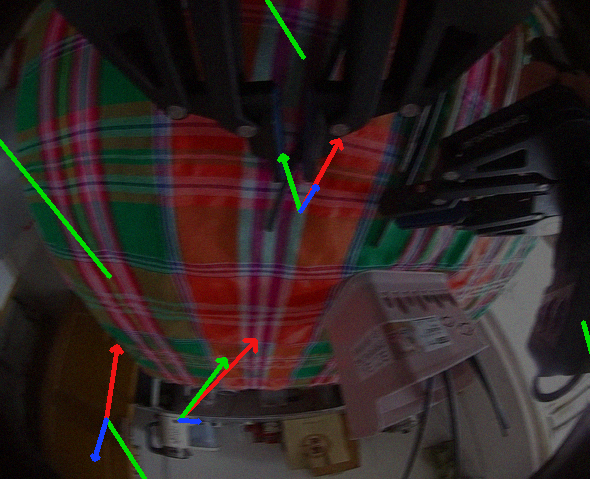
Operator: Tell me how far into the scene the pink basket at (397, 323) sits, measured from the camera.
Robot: 6.2 in
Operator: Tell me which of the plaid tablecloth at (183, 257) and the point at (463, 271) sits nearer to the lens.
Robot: the plaid tablecloth at (183, 257)
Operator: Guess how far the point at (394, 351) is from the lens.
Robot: 5.3 in
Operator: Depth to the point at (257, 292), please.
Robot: 7.3 in
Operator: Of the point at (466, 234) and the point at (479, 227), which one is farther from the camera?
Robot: the point at (466, 234)
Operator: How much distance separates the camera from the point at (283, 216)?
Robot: 5.7 in
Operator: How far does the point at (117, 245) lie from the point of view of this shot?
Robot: 5.2 in
